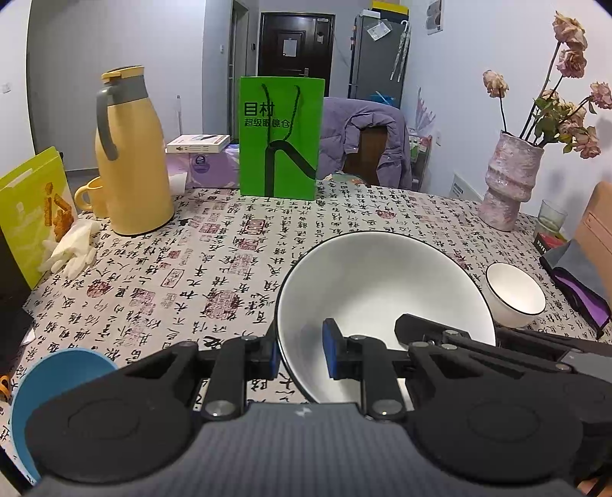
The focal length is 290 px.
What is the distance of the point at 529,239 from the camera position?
24.28 inches

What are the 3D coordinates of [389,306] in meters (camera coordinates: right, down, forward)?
(0.055, 0.034, 0.179)

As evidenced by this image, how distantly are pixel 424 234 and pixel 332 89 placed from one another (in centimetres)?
459.0

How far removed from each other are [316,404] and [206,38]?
3.16 metres

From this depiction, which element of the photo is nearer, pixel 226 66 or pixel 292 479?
pixel 292 479

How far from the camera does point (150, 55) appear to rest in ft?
6.85

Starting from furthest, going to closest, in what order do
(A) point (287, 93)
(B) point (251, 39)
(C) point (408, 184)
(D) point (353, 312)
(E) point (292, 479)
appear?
(B) point (251, 39) > (C) point (408, 184) > (A) point (287, 93) > (D) point (353, 312) > (E) point (292, 479)

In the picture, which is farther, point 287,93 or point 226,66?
point 226,66

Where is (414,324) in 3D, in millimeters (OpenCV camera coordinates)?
(66, 42, 161)

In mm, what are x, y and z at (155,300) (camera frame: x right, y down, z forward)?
(-216, 66, 373)

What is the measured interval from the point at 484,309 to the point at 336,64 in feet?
16.47

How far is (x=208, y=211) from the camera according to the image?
59.2 centimetres

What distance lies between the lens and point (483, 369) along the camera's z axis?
6.9cm

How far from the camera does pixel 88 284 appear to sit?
0.38 meters

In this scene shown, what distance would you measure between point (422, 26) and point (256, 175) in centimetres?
261.9

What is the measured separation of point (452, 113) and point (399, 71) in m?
1.42

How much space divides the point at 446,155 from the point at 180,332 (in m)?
1.93

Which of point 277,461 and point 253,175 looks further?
point 253,175

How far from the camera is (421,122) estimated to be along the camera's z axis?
2139mm

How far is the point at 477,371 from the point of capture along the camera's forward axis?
70 millimetres

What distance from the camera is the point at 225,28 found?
2481mm

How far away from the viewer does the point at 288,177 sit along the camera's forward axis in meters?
0.64

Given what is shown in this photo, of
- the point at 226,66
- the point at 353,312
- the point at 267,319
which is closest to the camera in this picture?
the point at 353,312
